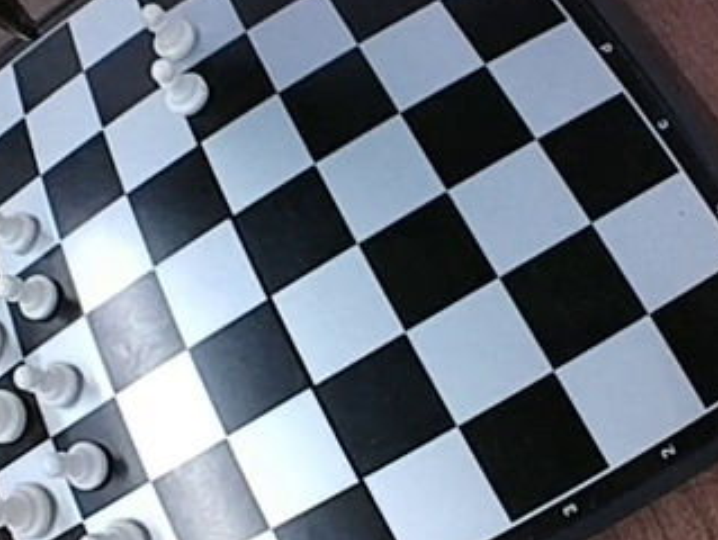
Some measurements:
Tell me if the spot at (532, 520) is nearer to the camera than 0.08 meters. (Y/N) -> N
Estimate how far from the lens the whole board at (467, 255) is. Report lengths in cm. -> About 22.3 centimeters from the camera.
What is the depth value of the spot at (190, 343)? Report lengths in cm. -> That's 24.2 centimeters.
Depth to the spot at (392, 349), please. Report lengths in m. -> Close to 0.223 meters.
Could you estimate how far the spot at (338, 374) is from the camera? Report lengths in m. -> 0.226 meters or so.
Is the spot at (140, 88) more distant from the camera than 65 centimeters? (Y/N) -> N
